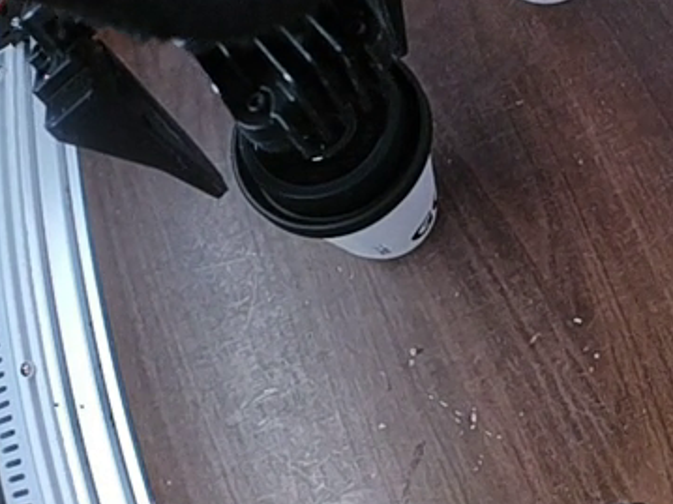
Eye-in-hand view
Q1. Quick one: point [242, 362] nearer the lens than point [32, 310]? Answer in JSON.
A1. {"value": true}

Q2. Quick one: point [89, 118] nearer the lens than point [173, 360]? Answer in JSON.
A2. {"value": true}

Q3. How far away from the viewer does point [518, 216] sit? In metres, please. Answer in JSON.
A3. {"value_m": 0.344}

Q4. depth from camera for point [225, 300]
In metres, please. Answer in JSON.
A4. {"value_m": 0.385}

